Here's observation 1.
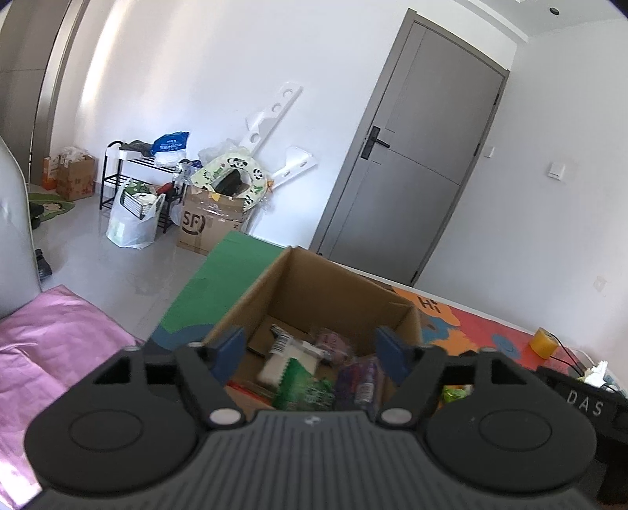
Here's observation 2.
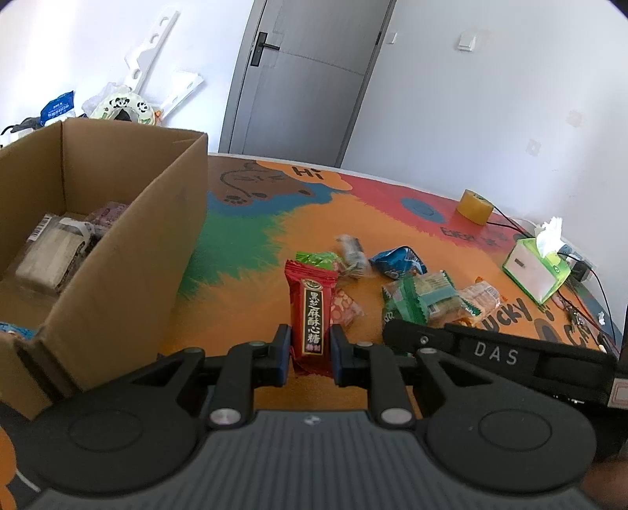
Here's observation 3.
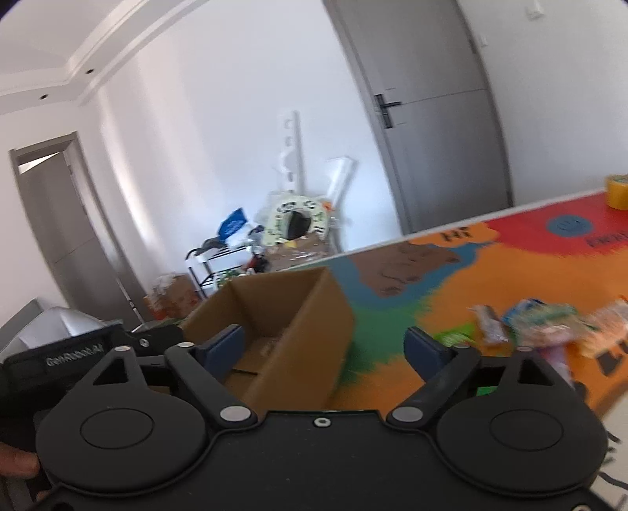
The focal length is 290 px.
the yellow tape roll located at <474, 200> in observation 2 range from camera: 22.2in
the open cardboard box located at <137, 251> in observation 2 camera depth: 4.2in
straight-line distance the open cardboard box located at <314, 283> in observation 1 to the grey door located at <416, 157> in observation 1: 72.2in
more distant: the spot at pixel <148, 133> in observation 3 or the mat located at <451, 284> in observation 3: the spot at pixel <148, 133> in observation 3
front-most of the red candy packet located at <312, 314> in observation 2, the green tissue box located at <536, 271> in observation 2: the red candy packet
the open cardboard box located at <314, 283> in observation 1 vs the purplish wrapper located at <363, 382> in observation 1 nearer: the purplish wrapper
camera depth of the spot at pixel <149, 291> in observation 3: 100.6in
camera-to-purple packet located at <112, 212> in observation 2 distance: 8.0in
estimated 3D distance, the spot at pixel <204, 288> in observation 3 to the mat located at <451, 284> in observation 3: 91.3in
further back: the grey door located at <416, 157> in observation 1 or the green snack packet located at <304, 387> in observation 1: the grey door
